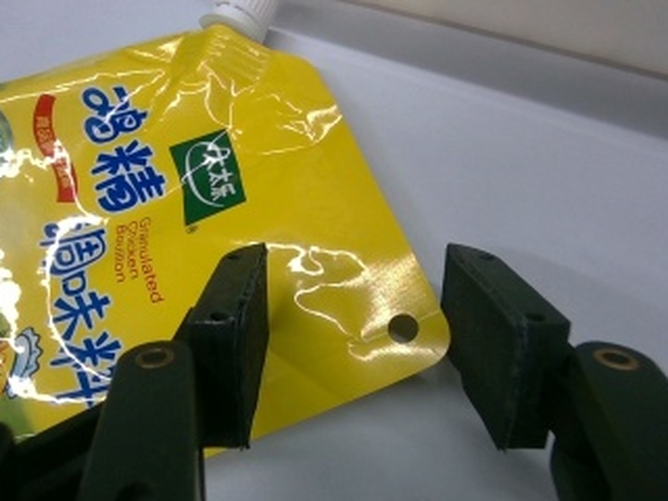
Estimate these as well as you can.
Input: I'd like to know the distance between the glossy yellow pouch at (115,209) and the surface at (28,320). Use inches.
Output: 1.6 in or so.
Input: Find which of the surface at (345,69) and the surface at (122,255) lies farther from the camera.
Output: My answer is the surface at (345,69).
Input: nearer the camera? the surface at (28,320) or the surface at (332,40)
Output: The nearer one is the surface at (28,320).
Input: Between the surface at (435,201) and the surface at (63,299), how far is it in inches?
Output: 4.3 in or so.
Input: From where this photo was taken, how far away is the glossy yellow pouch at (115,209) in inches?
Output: About 5.4 in from the camera.
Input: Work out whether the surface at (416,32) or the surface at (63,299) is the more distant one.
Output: The surface at (416,32) is farther.
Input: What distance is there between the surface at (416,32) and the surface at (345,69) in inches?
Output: Somewhere around 1.1 in.
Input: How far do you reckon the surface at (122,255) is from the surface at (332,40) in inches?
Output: It comes to 4.1 in.
